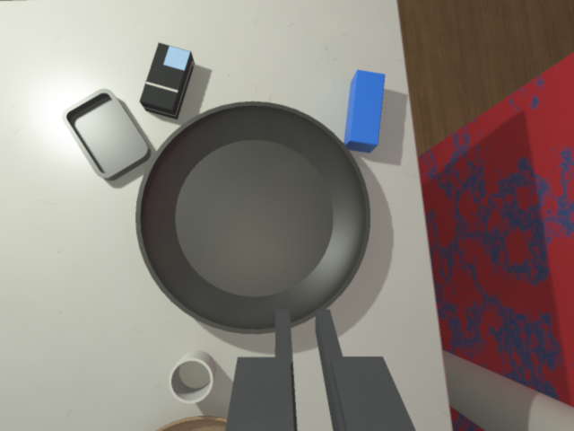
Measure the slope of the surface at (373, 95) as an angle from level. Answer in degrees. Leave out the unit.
0

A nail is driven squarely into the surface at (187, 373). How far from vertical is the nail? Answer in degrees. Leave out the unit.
0

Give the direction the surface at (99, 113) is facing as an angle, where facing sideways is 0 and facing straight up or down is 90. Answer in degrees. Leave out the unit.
90

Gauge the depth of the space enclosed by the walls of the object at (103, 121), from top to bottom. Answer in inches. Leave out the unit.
0.4

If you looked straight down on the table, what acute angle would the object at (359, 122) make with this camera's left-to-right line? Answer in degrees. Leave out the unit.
83

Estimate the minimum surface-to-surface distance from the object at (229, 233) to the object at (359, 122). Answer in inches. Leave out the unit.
0.2

